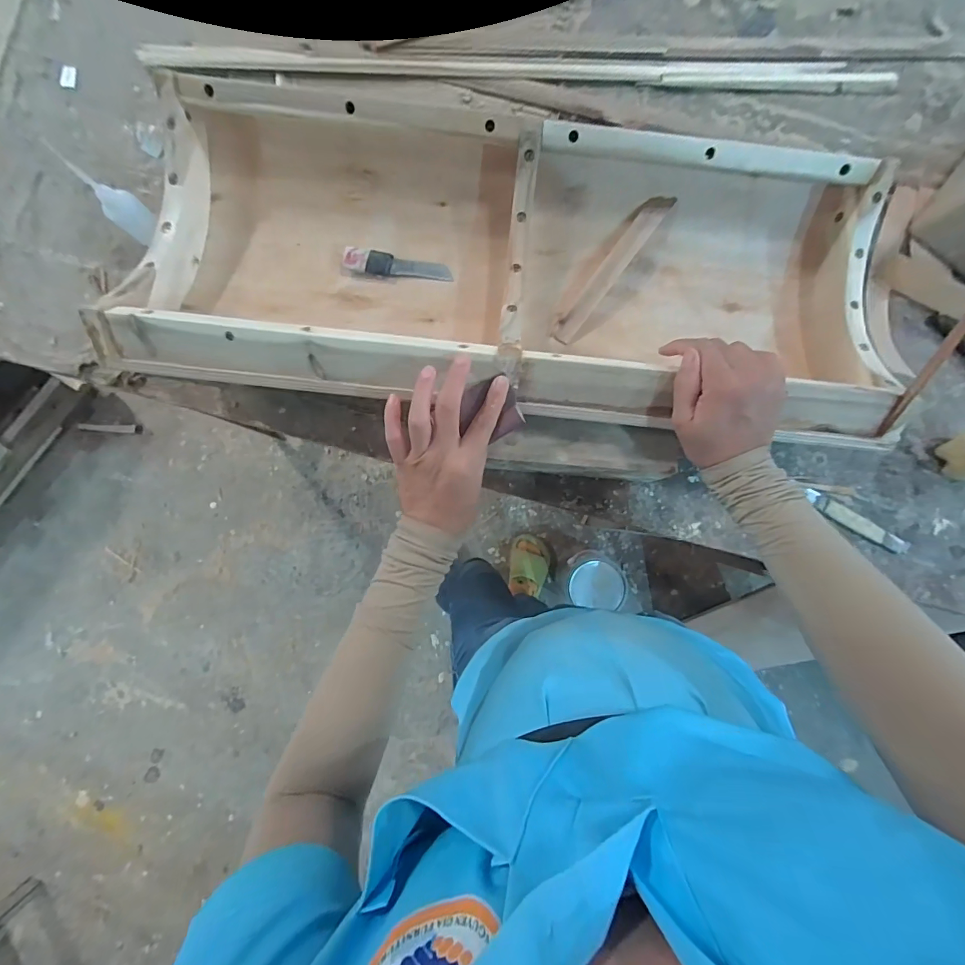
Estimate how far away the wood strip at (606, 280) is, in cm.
46.1
